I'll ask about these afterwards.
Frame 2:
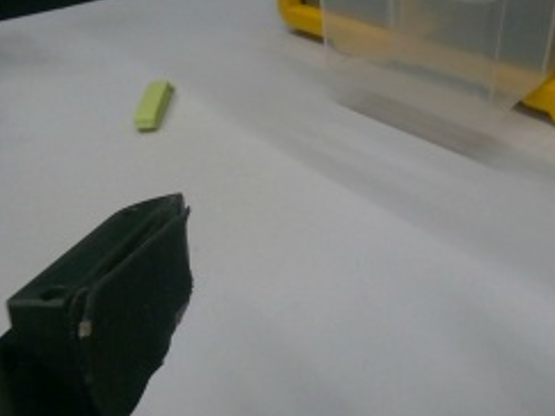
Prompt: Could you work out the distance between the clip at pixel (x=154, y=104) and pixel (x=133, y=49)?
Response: Approx. 141 mm

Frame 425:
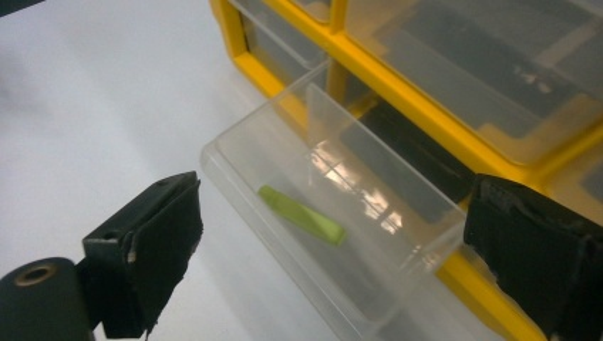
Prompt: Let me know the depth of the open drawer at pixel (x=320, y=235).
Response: Approx. 210 mm

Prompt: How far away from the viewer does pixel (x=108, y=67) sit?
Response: Approx. 331 mm

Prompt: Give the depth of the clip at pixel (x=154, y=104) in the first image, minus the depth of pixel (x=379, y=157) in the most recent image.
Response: 164 mm

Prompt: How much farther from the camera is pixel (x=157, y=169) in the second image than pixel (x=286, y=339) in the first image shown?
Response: 84 mm

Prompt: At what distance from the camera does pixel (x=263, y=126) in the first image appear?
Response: Approx. 318 mm

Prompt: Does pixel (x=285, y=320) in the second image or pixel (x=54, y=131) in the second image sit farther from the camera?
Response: Pixel (x=54, y=131) in the second image

